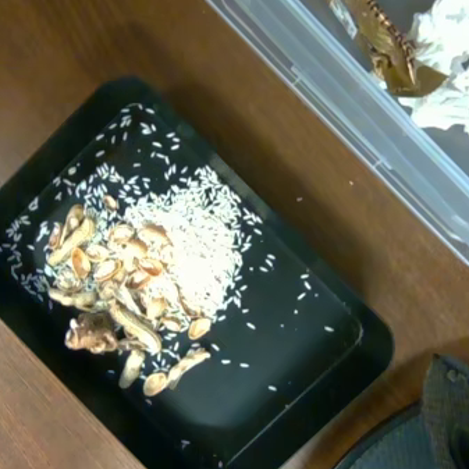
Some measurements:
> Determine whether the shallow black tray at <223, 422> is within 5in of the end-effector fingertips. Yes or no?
No.
